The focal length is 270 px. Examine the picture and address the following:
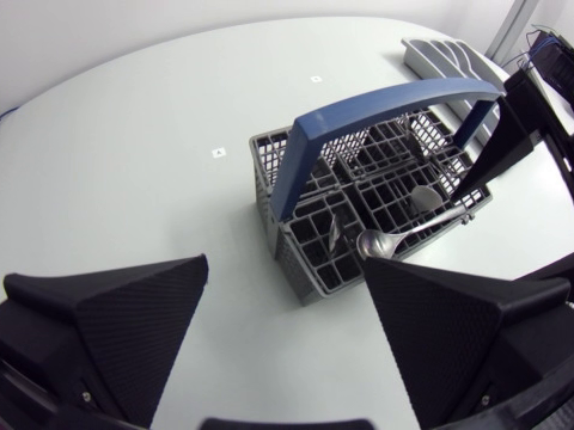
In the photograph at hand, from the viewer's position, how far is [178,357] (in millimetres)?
251

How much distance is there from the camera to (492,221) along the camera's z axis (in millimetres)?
356

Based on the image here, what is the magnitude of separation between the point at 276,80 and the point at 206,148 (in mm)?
188

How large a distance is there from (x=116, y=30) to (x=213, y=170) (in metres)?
0.442

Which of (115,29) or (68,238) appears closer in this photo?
(68,238)

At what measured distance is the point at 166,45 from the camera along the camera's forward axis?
47.2 cm

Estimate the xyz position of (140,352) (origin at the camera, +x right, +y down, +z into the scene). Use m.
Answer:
(-0.042, 0.041, 0.064)

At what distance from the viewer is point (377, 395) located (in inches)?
9.79

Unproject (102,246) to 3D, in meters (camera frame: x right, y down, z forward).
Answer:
(-0.238, 0.045, 0.291)

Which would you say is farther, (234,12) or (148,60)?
(234,12)

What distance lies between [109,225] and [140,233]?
5.2 centimetres

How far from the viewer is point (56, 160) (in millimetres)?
334

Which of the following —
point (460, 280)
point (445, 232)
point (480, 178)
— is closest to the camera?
point (460, 280)

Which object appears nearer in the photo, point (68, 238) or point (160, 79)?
point (68, 238)

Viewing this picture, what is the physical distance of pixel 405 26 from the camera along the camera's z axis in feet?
2.025

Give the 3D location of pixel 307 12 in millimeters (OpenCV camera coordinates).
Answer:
(56, -531, 567)

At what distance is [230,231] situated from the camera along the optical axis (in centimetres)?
31.8

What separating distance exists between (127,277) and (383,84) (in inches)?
21.08

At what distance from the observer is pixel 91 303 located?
4.6cm

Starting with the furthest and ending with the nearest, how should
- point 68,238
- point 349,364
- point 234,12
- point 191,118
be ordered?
point 234,12 → point 191,118 → point 68,238 → point 349,364

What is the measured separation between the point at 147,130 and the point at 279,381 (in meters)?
0.392

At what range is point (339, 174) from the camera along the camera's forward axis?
224mm

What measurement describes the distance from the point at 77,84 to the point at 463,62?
0.951m
